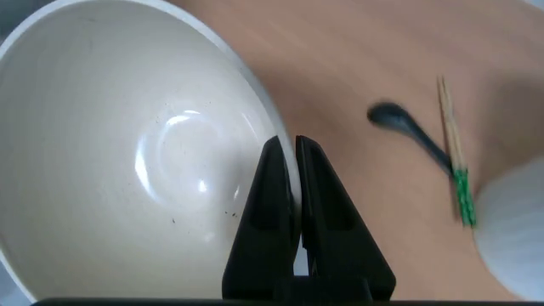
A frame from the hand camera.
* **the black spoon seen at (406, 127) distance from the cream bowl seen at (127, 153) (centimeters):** 31.3
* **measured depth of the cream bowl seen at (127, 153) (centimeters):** 16.3
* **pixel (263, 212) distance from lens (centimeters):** 8.2
